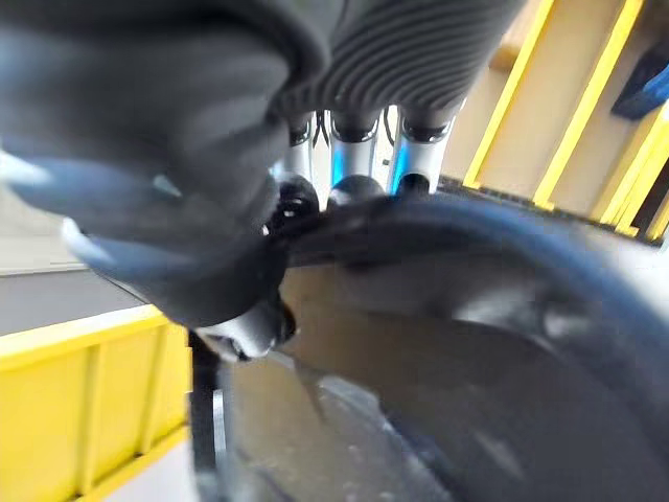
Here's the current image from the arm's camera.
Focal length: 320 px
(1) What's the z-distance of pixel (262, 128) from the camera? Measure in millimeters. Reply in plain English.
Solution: 60 millimeters.
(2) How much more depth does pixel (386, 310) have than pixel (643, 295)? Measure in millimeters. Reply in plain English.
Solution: Depth difference is 36 millimeters.
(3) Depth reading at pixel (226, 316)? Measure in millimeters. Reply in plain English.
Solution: Looks like 92 millimeters.
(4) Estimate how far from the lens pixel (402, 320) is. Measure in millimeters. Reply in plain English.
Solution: The camera is 110 millimeters from pixel (402, 320).
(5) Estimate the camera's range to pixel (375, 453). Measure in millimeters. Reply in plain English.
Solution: Roughly 105 millimeters.
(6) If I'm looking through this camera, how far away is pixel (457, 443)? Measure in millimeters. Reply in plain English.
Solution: About 90 millimeters from the camera.
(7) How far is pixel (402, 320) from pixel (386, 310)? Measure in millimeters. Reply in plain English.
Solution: Roughly 7 millimeters in a straight line.
